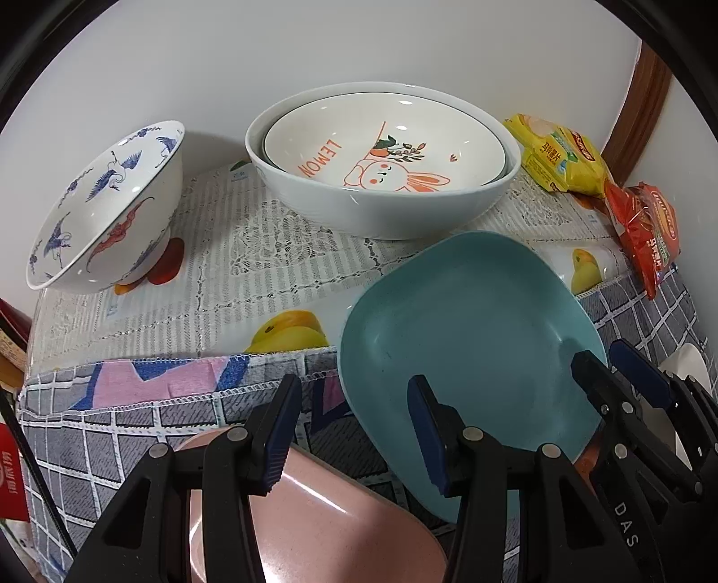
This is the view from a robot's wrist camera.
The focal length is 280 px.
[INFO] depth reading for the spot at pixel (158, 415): 12.1 cm.
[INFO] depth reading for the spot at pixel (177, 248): 19.5 cm.
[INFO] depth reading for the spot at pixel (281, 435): 7.8 cm.
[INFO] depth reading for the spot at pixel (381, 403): 12.7 cm.
